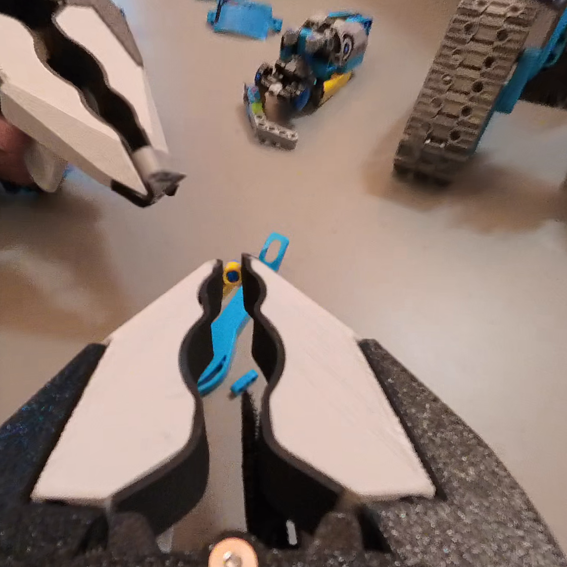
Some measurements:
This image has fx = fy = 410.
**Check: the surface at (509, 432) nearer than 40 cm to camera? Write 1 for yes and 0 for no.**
1

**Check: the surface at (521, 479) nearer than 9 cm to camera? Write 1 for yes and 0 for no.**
0

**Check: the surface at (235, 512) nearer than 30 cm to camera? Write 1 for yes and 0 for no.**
1

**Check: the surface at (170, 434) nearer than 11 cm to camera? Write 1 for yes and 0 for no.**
1

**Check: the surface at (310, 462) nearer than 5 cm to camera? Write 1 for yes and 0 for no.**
0

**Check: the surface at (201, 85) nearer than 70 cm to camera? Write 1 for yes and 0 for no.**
1

